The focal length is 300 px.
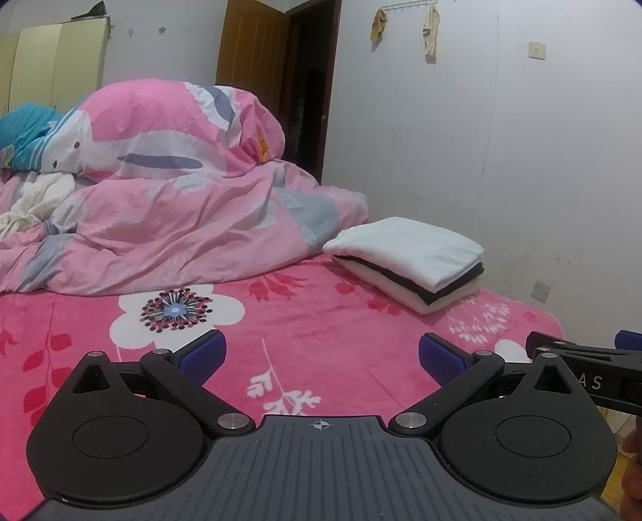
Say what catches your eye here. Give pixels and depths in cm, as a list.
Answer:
- pink bed (321, 320): 50.1 cm
- pink bedspread (281, 320): 49.2 cm

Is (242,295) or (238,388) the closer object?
(238,388)

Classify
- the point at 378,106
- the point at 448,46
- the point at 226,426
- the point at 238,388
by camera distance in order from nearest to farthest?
the point at 226,426, the point at 238,388, the point at 448,46, the point at 378,106

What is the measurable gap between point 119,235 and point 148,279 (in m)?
0.149

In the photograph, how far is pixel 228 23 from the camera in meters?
1.696

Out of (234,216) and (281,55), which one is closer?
(234,216)

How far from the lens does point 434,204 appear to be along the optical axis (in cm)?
150.3

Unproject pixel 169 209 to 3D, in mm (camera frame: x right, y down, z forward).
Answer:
(-336, -119, 597)

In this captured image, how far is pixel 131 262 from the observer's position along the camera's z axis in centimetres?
51.3

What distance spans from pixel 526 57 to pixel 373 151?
43.55 inches

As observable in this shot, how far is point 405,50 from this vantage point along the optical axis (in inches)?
53.83

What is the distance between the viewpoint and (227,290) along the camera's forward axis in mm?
556

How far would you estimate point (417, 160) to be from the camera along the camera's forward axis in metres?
1.522

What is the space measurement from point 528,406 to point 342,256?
24.48 inches

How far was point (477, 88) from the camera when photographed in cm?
112.4

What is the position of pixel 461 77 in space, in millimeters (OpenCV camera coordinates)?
(694, -925, 1170)

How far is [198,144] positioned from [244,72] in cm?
179.5

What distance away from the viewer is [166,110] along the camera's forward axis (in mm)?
707
